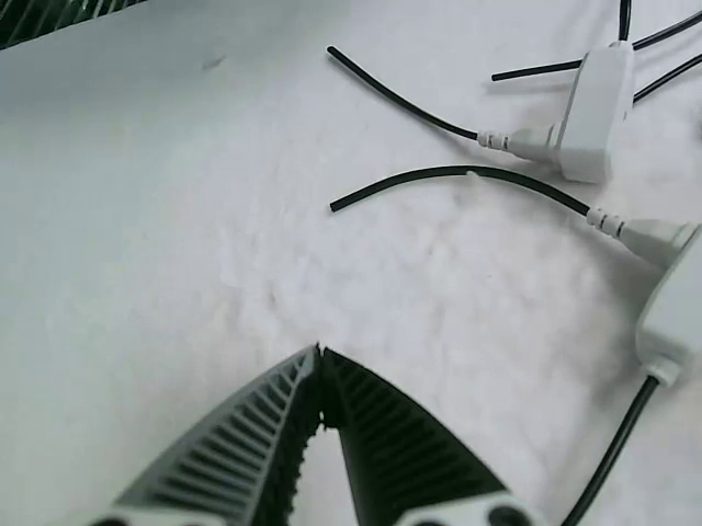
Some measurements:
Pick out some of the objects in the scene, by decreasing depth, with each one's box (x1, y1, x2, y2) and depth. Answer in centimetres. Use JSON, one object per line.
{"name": "black cable", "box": [327, 46, 477, 140], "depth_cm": 30.5}
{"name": "black cable", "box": [491, 11, 702, 81], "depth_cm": 23.6}
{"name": "black cable", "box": [634, 54, 702, 103], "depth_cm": 22.5}
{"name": "white plastic connector box", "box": [477, 42, 634, 183], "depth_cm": 19.5}
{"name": "black cable", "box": [562, 376, 659, 526], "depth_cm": 16.4}
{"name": "white plastic connector box", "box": [636, 228, 702, 386], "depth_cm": 15.9}

